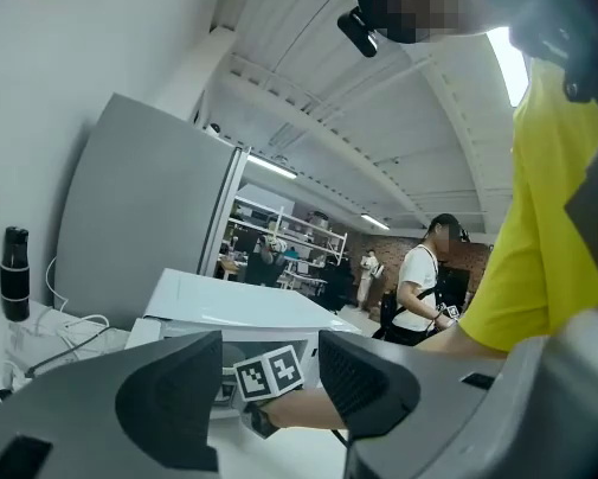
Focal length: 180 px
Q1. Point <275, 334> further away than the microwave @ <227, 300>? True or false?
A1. False.

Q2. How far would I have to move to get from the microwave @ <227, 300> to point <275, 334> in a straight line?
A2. 12.4 centimeters.

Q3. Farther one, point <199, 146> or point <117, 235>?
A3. Point <199, 146>.

